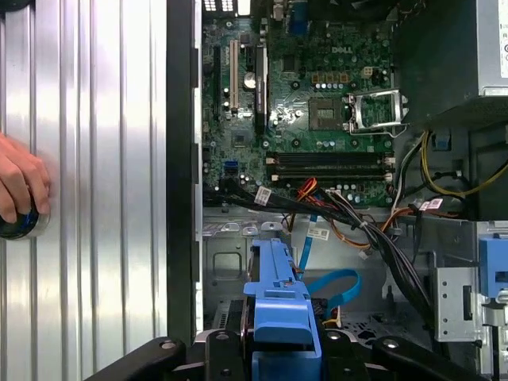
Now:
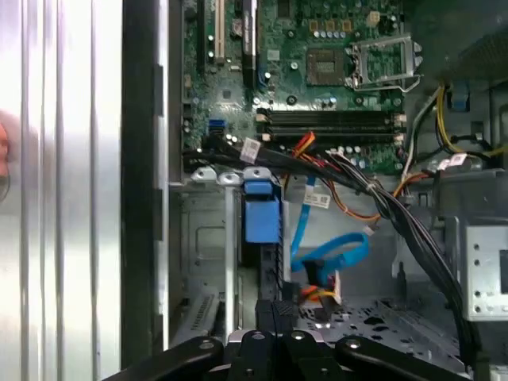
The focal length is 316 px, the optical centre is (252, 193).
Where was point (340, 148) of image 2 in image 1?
[339, 186]
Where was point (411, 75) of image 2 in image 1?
[399, 123]
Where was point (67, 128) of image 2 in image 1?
[100, 166]
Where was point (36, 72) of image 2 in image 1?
[73, 117]
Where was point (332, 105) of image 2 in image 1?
[332, 148]
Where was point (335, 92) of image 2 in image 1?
[334, 136]
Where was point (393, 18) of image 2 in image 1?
[384, 72]
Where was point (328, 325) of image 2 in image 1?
hidden
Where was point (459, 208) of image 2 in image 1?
[437, 242]
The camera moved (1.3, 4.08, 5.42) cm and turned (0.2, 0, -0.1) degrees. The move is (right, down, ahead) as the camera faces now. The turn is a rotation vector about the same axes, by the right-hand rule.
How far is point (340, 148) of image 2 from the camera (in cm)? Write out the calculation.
Match in image 1: (339, 186)
Lens distortion: small
Corrected for the turn = (339, 186) rotated by (-0.2, 0, 0.1) degrees = (339, 187)
Parallax in y = 187 - 148 = 39 px
Pixels from centre = 187 - 193 = -6 px
Depth = (focal length * move down - pixels from centre * move ahead) / parallax = (316 * 4.08 - (-6) * 5.42) / 39 = (1289.28 - (-32.52)) / 39 = 1321.8 / 39 = 33.9 cm
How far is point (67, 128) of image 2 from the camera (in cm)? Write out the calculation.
Match in image 1: (100, 166)
Lens distortion: small
Corrected for the turn = (100, 166) rotated by (-0.2, 0, 0.1) degrees = (100, 167)
Parallax in y = 167 - 128 = 39 px
Pixels from centre = 167 - 193 = -26 px
Depth = (focal length * move down - pixels from centre * move ahead) / parallax = (316 * 4.08 - (-26) * 5.42) / 39 = (1289.28 - (-140.92)) / 39 = 1430.2 / 39 = 36.7 cm
